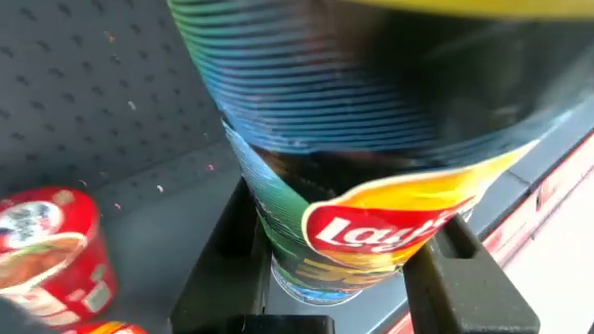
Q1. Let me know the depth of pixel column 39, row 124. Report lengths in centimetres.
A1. 31.1 centimeters.

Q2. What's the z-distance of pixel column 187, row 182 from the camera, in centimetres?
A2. 44.7 centimeters.

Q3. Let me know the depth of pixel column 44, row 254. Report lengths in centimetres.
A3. 25.6 centimeters.

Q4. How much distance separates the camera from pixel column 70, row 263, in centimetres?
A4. 25.6 centimeters.

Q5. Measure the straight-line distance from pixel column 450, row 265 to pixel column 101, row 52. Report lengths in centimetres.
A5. 34.3 centimeters.

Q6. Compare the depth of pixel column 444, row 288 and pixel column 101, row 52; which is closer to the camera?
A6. Pixel column 444, row 288.

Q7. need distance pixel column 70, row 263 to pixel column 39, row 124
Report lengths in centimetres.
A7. 13.9 centimeters.

